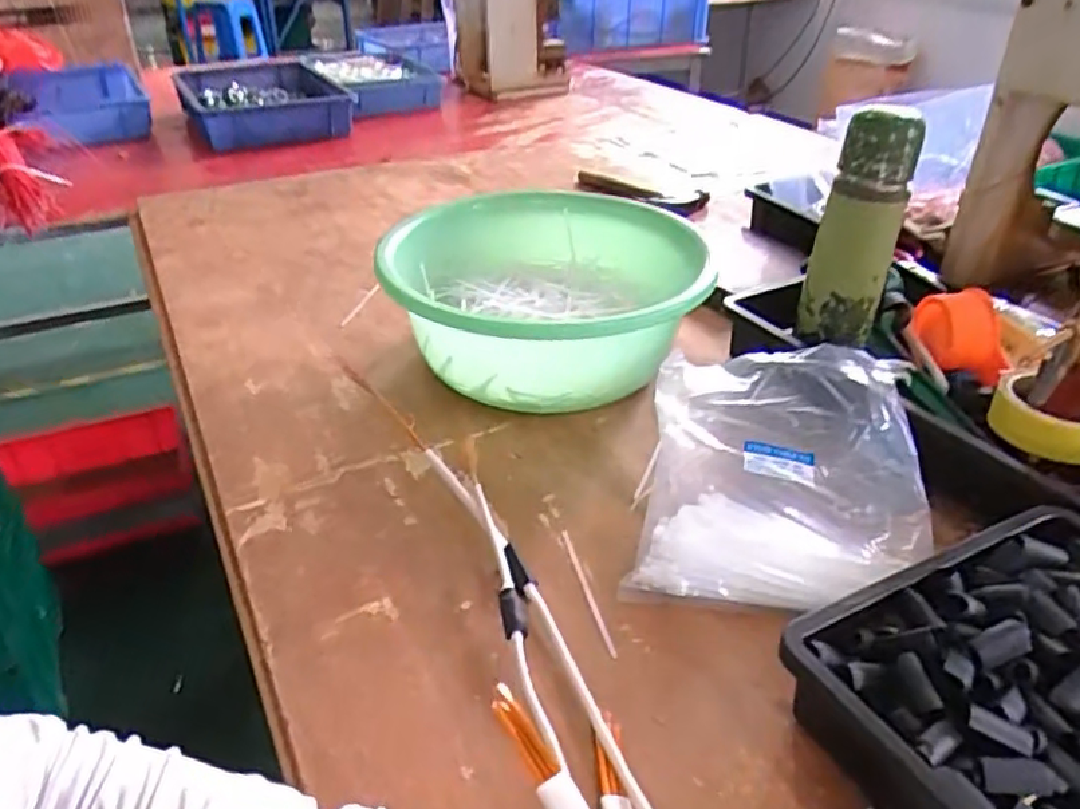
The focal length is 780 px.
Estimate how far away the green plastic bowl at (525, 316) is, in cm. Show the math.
Opposite edges: (374, 274), (718, 274)
Actual size ≈ 34.1 cm
Apparent size = 718 - 374 = 344 px
Distance = focal length * actual size / apparent size = 780 * 34.1 / 344 = 77.3 cm
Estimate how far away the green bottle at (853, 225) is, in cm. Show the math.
Opposite edges: (895, 105), (825, 342)
Actual size ≈ 21.7 cm
Apparent size = sqrt((895 - 825)^2 + (342 - 105)^2) = 247 px
Distance = focal length * actual size / apparent size = 780 * 21.7 / 247 = 68.5 cm
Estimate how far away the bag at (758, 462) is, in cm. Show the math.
Opposite edges: (640, 537), (933, 538)
Actual size ≈ 22.2 cm
Apparent size = sqrt((933 - 640)^2 + (538 - 537)^2) = 293 px
Distance = focal length * actual size / apparent size = 780 * 22.2 / 293 = 59.1 cm
